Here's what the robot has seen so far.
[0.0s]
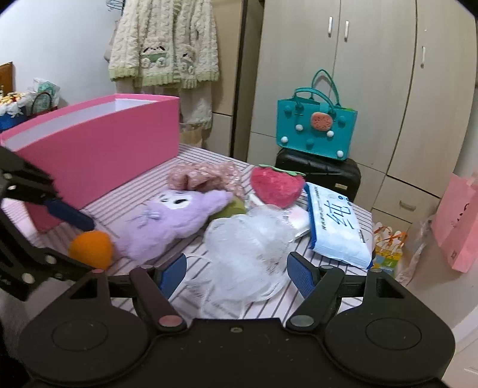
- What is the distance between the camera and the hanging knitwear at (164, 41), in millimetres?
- 735 mm.
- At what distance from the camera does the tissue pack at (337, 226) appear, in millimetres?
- 222 mm.
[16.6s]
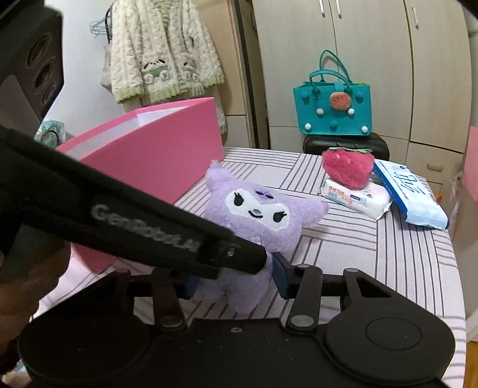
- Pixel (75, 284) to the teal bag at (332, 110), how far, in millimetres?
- 844 mm.
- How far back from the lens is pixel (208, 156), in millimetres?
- 331 mm.
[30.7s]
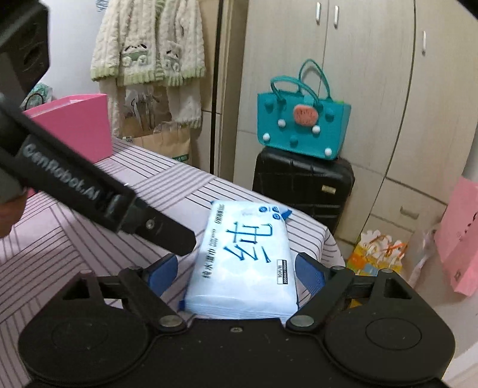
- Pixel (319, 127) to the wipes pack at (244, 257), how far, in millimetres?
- 615 mm.
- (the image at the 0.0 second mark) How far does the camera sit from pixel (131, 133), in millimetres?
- 273 mm.
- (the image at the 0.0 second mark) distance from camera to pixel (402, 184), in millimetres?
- 798 mm.
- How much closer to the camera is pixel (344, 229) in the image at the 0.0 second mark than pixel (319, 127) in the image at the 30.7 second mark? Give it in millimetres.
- 414 mm.
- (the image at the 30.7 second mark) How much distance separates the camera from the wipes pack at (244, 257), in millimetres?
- 150 mm.
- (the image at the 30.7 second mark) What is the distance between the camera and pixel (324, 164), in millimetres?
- 676 mm.
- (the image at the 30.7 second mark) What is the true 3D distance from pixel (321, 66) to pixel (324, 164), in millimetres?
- 386 mm.
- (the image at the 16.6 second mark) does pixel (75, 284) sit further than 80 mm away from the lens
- Yes.
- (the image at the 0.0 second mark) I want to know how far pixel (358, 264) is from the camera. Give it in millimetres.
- 199 mm.
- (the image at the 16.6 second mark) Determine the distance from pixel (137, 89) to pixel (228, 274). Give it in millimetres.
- 873 mm.
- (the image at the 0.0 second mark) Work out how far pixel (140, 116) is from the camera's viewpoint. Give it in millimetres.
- 276 mm.
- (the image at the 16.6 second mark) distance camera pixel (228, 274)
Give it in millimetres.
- 124 mm.
